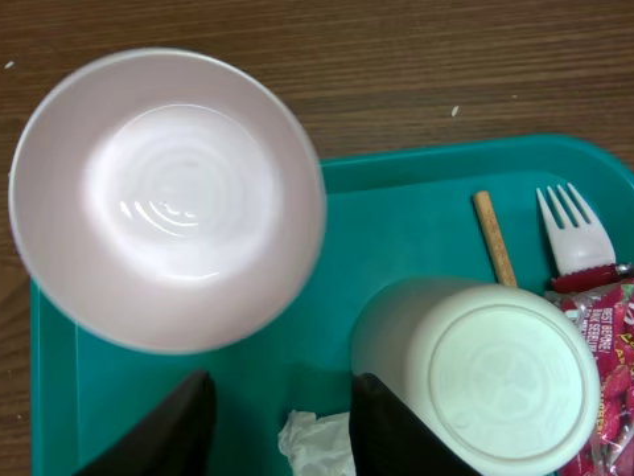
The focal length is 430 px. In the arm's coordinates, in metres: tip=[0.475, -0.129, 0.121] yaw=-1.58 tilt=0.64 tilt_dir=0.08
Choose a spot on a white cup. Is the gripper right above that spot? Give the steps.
White cup: at (472, 348)
Where the gripper would land: (298, 352)
Error right in the image ≈ 0.055 m
Error up in the image ≈ 0.008 m
Image right, in the arm's axes = (cos(yaw), sin(yaw)) = (cos(-1.58), sin(-1.58)) = (-0.009, -1.000)
Image up, in the arm's axes = (-sin(yaw), cos(yaw)) = (1.000, -0.009)
Move = error right × image right + error up × image up = 0.055 × (-0.009, -1.000) + 0.008 × (1.000, -0.009) = (0.008, -0.055) m
New position = tip + move = (0.475, -0.129) + (0.008, -0.055) = (0.483, -0.184) m
Length of the move = √(0.008² + (-0.055)²) = 0.056 m
Lined up (within 0.02 m)? 0.056 ≥ 0.02, so no
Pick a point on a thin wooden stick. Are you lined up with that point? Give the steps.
Thin wooden stick: at (495, 243)
Where the gripper would land: (298, 352)
Error right in the image ≈ 0.097 m
Error up in the image ≈ 0.053 m
Image right, in the arm's axes = (cos(yaw), sin(yaw)) = (cos(-1.58), sin(-1.58)) = (-0.009, -1.000)
Image up, in the arm's axes = (-sin(yaw), cos(yaw)) = (1.000, -0.009)
Move = error right × image right + error up × image up = 0.097 × (-0.009, -1.000) + 0.053 × (1.000, -0.009) = (0.052, -0.097) m
New position = tip + move = (0.475, -0.129) + (0.052, -0.097) = (0.527, -0.226) m
Length of the move = √(0.052² + (-0.097)²) = 0.110 m
Lined up (within 0.02 m)? 0.110 ≥ 0.02, so no
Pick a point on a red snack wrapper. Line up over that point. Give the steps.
Red snack wrapper: at (621, 451)
Where the gripper would land: (298, 352)
Error right in the image ≈ 0.130 m
Error up in the image ≈ -0.035 m
Image right, in the arm's axes = (cos(yaw), sin(yaw)) = (cos(-1.58), sin(-1.58)) = (-0.009, -1.000)
Image up, in the arm's axes = (-sin(yaw), cos(yaw)) = (1.000, -0.009)
Move = error right × image right + error up × image up = 0.130 × (-0.009, -1.000) + (-0.035) × (1.000, -0.009) = (-0.036, -0.130) m
New position = tip + move = (0.475, -0.129) + (-0.036, -0.130) = (0.439, -0.259) m
Length of the move = √((-0.036)² + (-0.130)²) = 0.135 m
Already lined up (within 0.02 m)? 0.135 ≥ 0.02, so no
